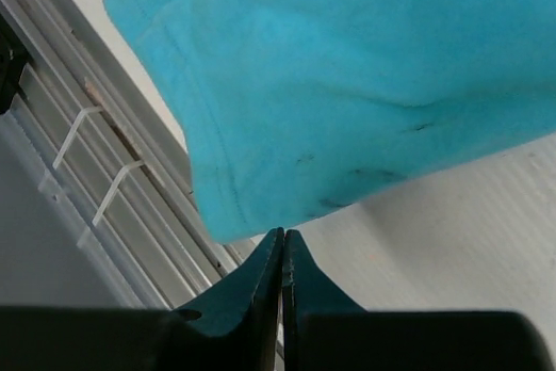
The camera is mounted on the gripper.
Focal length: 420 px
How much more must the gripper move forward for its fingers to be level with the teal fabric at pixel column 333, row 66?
59 mm.
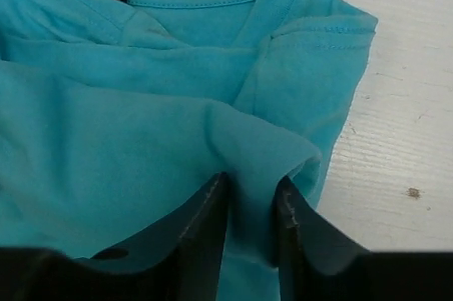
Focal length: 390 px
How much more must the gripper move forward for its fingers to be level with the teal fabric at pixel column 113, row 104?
36 mm.
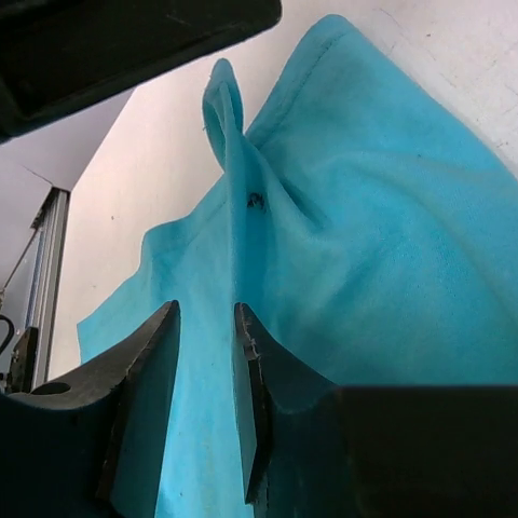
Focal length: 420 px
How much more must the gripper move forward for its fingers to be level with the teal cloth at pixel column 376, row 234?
16 mm.
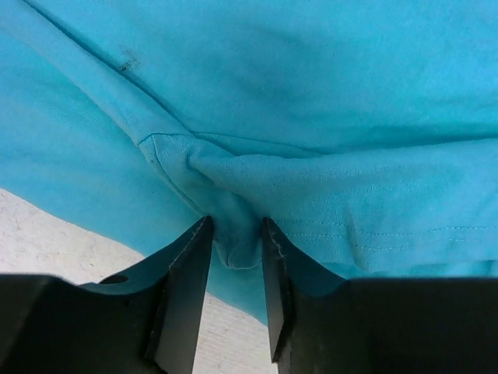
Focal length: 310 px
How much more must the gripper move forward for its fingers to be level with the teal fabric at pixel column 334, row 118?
30 mm.
